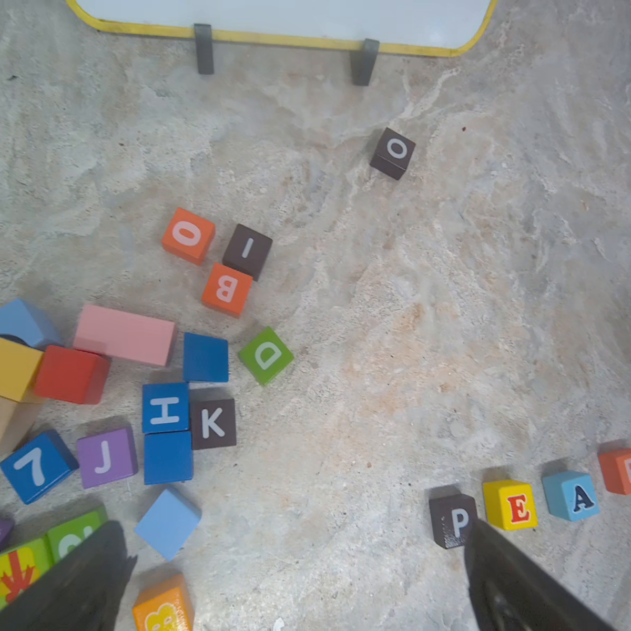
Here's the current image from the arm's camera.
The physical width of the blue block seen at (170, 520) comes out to 3 cm.
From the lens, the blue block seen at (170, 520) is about 22 cm away.
